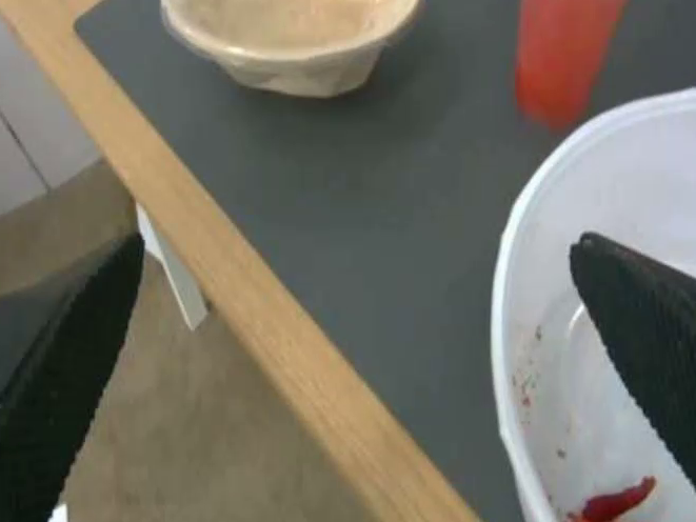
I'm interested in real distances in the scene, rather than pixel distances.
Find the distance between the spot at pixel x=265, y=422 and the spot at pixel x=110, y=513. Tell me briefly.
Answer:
36.4 cm or so.
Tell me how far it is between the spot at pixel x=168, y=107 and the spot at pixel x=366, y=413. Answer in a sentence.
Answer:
That's roughly 26.9 cm.
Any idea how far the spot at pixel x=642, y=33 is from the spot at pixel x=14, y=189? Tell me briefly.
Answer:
Around 157.6 cm, point to point.
